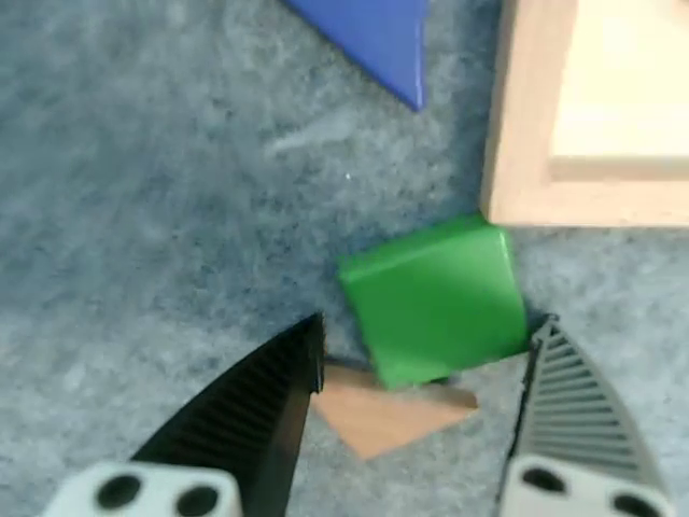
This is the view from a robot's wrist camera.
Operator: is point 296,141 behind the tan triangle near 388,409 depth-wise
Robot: nope
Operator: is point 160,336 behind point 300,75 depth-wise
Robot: yep
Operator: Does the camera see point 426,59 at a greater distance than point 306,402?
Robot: nope
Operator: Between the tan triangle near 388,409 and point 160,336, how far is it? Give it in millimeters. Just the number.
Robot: 61
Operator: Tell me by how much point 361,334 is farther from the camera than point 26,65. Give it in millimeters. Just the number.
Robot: 29
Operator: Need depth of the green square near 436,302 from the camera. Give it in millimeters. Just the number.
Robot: 108
